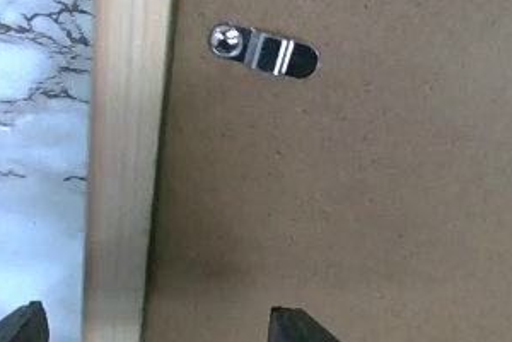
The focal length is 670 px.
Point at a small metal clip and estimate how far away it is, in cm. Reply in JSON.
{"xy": [272, 53], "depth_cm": 14.5}
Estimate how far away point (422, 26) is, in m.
0.142
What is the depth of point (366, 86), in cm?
14.8
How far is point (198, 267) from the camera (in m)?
0.170
